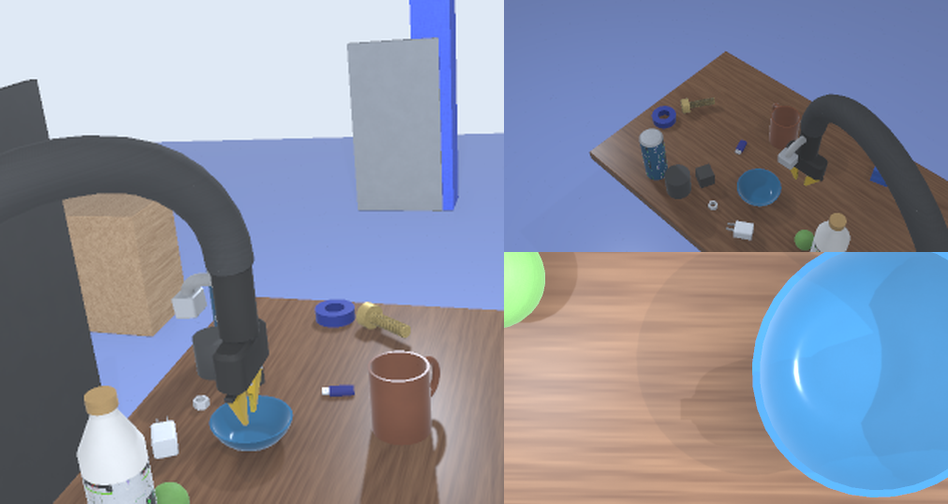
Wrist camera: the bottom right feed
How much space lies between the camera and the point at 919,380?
0.682 ft

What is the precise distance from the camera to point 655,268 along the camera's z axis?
0.20 m

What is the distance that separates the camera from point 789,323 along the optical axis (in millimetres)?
193

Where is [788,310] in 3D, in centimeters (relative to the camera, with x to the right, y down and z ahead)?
(2.5, -2.8, 18.7)

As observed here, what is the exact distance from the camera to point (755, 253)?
0.20 m

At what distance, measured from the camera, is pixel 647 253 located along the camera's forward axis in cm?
19.7

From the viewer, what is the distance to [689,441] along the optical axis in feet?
0.68

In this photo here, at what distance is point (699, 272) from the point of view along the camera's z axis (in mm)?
200

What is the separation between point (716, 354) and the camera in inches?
8.06

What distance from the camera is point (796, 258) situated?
202 millimetres
